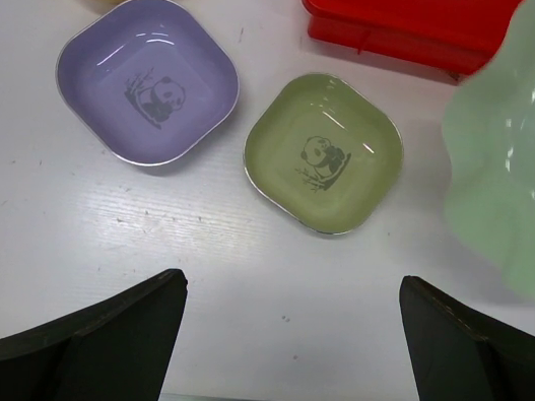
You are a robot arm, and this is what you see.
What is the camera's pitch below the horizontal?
81°
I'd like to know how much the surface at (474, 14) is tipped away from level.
1°
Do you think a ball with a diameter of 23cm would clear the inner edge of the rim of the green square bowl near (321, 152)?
no
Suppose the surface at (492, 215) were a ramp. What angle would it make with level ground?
4°
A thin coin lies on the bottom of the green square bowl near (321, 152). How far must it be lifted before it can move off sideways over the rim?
2cm
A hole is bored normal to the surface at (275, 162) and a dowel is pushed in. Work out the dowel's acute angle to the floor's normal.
5°
